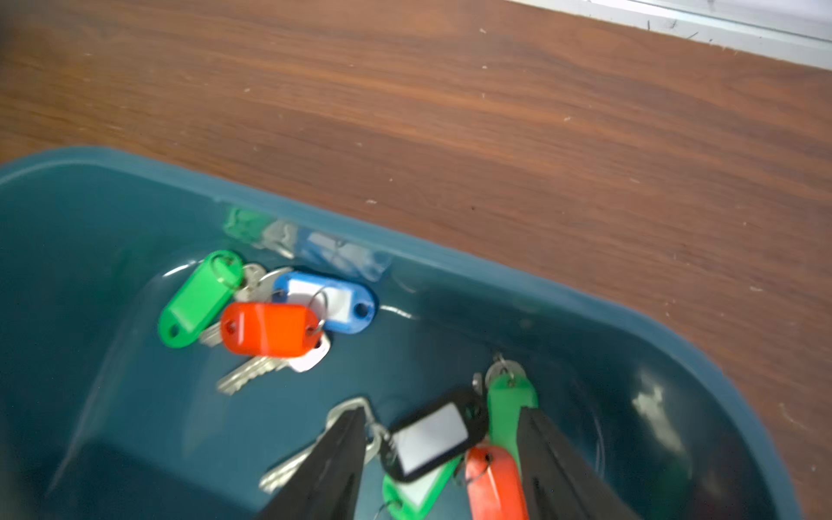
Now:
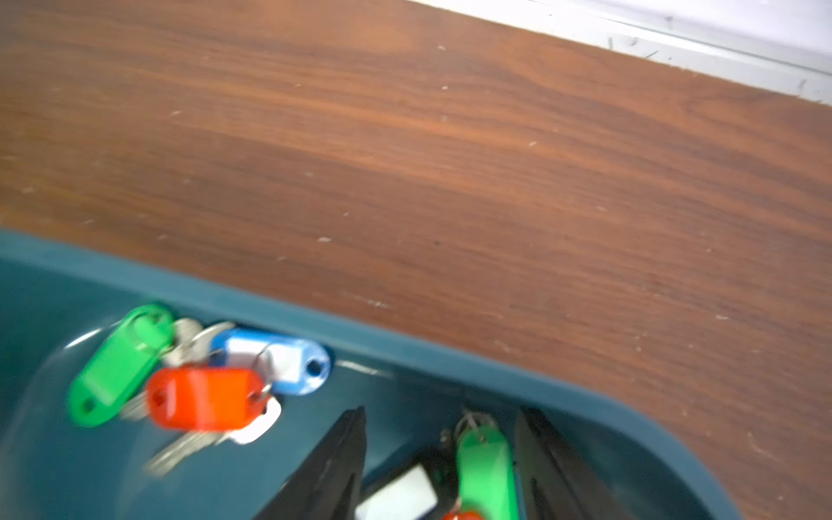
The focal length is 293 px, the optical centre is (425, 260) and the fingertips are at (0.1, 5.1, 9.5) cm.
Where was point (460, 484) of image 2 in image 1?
[490, 422]
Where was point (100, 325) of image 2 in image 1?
[184, 265]
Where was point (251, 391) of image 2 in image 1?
[308, 325]
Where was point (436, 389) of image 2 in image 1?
[470, 337]
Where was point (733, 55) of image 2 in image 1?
[777, 35]
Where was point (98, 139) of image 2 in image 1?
[184, 112]
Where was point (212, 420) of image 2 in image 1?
[274, 348]
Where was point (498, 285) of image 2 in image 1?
[530, 248]
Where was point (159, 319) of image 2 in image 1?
[232, 261]
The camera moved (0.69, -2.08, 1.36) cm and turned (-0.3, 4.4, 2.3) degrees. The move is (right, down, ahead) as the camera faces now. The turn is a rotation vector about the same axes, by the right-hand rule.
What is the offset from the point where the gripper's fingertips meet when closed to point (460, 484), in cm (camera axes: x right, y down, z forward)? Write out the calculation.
Match in image 1: (490, 422)
Lens distortion: small
Corrected for the turn = (490, 422) rotated by (0.3, -4.4, -2.3) degrees = (473, 415)
Shift in y = 415 - 484 = -69 px
Pixels from centre = 415 - 260 = 155 px
Depth = (focal length * move down - pixels from centre * move ahead) / shift = (293 * (-2.08) - 155 * 1.36) / (-69) = (-609.44 - 210.8) / (-69) = -820.24 / (-69) = 11.9 cm
Right of the camera: about 1.4 cm
Down from the camera: about 8.5 cm
Offset = (right, down, depth) - fingertips = (1.4, 8.5, 11.9) - (0.1, 5.1, 9.5) = (1.3, 3.4, 2.4) cm
Between the fingers? no
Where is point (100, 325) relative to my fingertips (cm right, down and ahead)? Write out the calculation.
Match in image 1: (184, 265)
Lens distortion: small
Corrected for the turn = (184, 265) rotated by (0.3, -4.4, -2.3) degrees = (144, 275)
Shift in y = 275 - 325 = -50 px
Pixels from centre = 275 - 260 = 15 px
Depth = (focal length * move down - pixels from centre * move ahead) / shift = (293 * (-2.08) - 15 * 1.36) / (-50) = (-609.44 - 20.4) / (-50) = -629.84 / (-50) = 12.6 cm
Right of the camera: about -14.1 cm
Down from the camera: about 2.6 cm
Offset = (right, down, depth) - fingertips = (-14.1, 2.6, 12.6) - (0.1, 5.1, 9.5) = (-14.2, -2.5, 3.1) cm
Between the fingers? no
